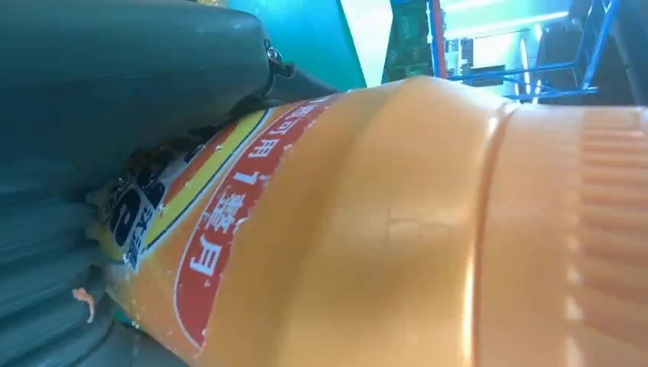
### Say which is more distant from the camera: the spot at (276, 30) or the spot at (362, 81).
The spot at (362, 81) lies farther out.

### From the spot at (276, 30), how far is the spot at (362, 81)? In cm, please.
My estimate is 50.6 cm.

